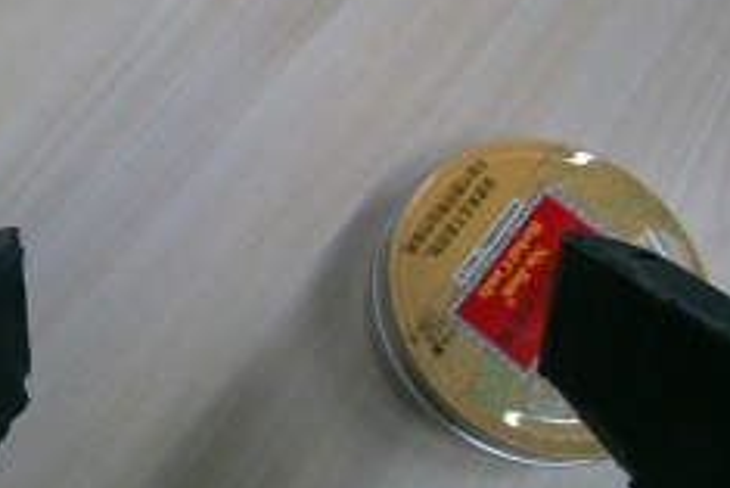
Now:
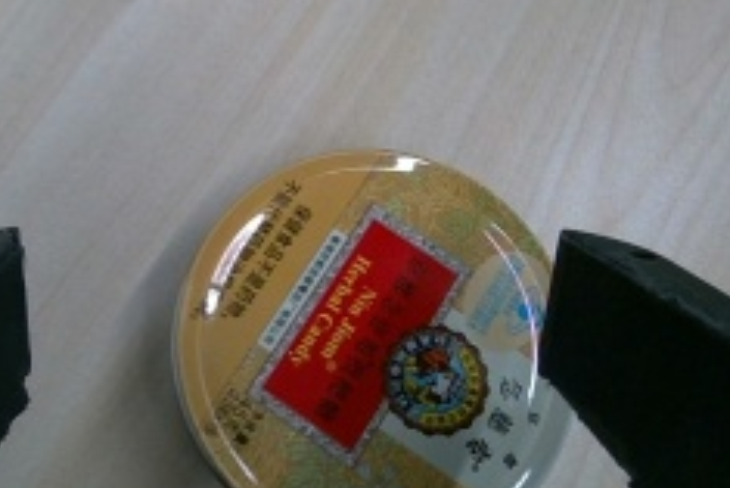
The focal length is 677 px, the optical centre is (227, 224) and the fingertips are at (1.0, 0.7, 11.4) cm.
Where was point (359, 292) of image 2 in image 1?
[534, 248]
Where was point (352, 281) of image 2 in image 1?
[528, 239]
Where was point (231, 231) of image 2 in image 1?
[433, 190]
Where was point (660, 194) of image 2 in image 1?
out of view
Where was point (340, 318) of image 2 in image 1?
[518, 267]
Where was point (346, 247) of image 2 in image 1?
[523, 212]
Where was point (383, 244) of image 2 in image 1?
[553, 214]
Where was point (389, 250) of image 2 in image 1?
[558, 219]
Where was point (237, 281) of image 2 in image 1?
[436, 228]
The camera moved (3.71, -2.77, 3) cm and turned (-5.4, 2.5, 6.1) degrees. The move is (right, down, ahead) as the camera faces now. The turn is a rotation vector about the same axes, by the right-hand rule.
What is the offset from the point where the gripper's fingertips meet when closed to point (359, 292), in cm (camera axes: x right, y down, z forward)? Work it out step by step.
Match in image 1: (534, 248)
Lens distortion: small
Without the rotation = (534, 248) rotated by (5.4, -2.5, -6.1) degrees = (497, 154)
Parallax in x = 497 - 359 = 138 px
Pixels from centre = 497 - 227 = 270 px
Depth = (focal length * move right - pixels from centre * move ahead) / parallax = (677 * 3.71 - 270 * 3) / 138 = (2511.67 - 810) / 138 = 1701.67 / 138 = 12.3 cm
Right of the camera = (x - centre x) * depth / focal length = (359 - 227) * 12.3 / 677 = 2.4 cm
Down from the camera = (y - centre y) * depth / focal length = (292 - 224) * 12.3 / 677 = 1.2 cm
From the fingertips = (right, down, depth) - fingertips = (2.4, 1.2, 12.3) - (1.0, 0.7, 11.4) = (1.4, 0.5, 0.9) cm
Is that point where the fingertips would close? maybe
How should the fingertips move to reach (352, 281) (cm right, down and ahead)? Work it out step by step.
Match in image 1: (528, 239)
Lens distortion: small
Without the rotation = (528, 239) rotated by (5.4, -2.5, -6.1) degrees = (491, 145)
Parallax in x = 491 - 352 = 139 px
Pixels from centre = 491 - 227 = 264 px
Depth = (focal length * move right - pixels from centre * move ahead) / parallax = (677 * 3.71 - 264 * 3) / 139 = (2511.67 - 792) / 139 = 1719.67 / 139 = 12.4 cm
Right of the camera = (x - centre x) * depth / focal length = (352 - 227) * 12.4 / 677 = 2.3 cm
Down from the camera = (y - centre y) * depth / focal length = (281 - 224) * 12.4 / 677 = 1.0 cm
From the fingertips = (right, down, depth) - fingertips = (2.3, 1.0, 12.4) - (1.0, 0.7, 11.4) = (1.3, 0.3, 1.0) cm
Is that point where the fingertips would close? maybe
